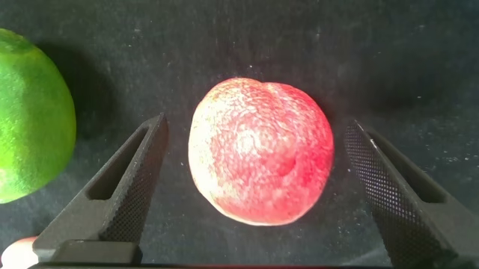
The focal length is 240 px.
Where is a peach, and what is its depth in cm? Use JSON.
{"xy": [260, 152], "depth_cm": 7.8}
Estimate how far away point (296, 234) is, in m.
0.170
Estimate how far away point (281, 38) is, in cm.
12.3
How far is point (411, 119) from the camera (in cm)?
13.4
